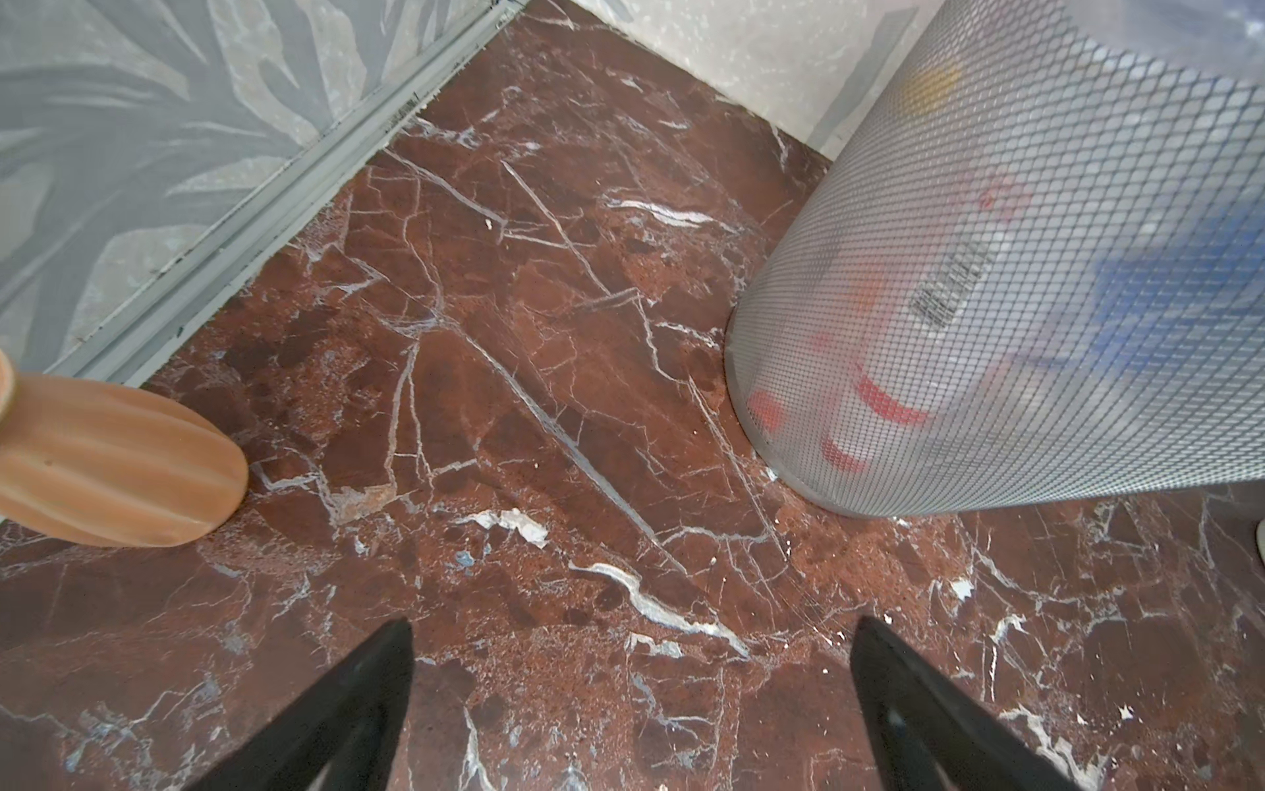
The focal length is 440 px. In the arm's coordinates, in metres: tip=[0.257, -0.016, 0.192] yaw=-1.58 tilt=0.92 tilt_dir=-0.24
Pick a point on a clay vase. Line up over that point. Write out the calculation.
Clay vase: pixel (116, 465)
Spot straight below the gripper: (534, 625)
Offset right in the picture: about -0.164 m
Offset up in the picture: about 0.054 m
Picture right, in the arm's axes = (cos(yaw), sin(yaw)) = (cos(-1.58), sin(-1.58)) = (-0.009, -1.000)
Picture up, in the arm's axes = (-sin(yaw), cos(yaw)) = (1.000, -0.009)
Move = offset right * picture right + offset up * picture up = -0.164 * (-0.009, -1.000) + 0.054 * (1.000, -0.009) = (0.055, 0.164) m
New position = tip + move = (0.257, -0.016) + (0.055, 0.164) = (0.312, 0.148) m
Distance to move = sqrt(0.055^2 + 0.164^2) = 0.173 m
Lined up to begin with (within 0.02 m)? 0.173 >= 0.02, so no
